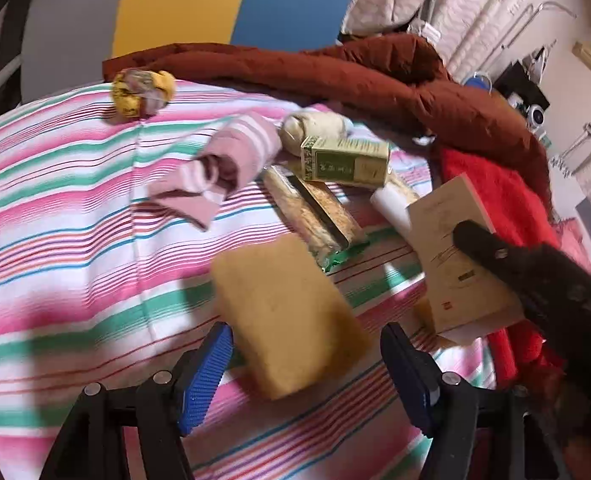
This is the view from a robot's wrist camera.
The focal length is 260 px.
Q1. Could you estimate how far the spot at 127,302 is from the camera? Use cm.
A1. Maybe 12.8 centimetres.

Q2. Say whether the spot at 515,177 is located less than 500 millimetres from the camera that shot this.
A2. Yes.

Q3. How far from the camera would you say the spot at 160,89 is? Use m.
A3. Estimated at 0.199 metres.

